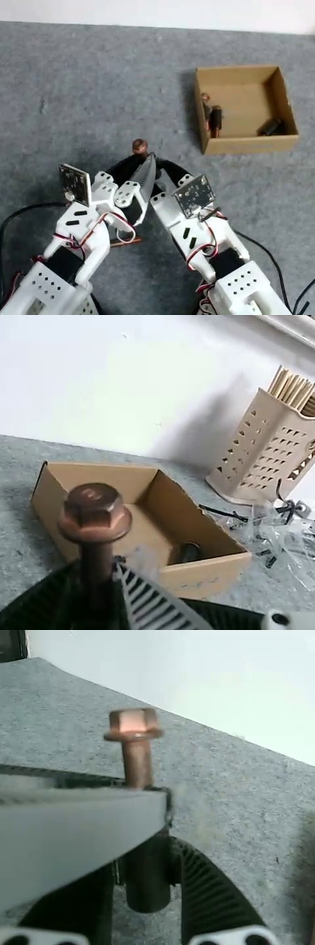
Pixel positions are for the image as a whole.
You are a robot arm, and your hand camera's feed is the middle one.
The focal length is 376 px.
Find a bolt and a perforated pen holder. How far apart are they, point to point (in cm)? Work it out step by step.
Bolt: pixel (95, 515), depth ~ 10.3 cm
Perforated pen holder: pixel (275, 431), depth ~ 51.5 cm
Difference in the image plane ~ 25.8 cm
Depth difference = 51.5 - 10.3 = 41.2 cm
Total distance = sqrt(difference in the image plane**2 + depth difference**2) = sqrt(25.8**2 + 41.2**2) = 48.6 cm
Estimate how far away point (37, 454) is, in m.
0.477
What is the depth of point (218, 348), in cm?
53.9
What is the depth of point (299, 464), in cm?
57.7
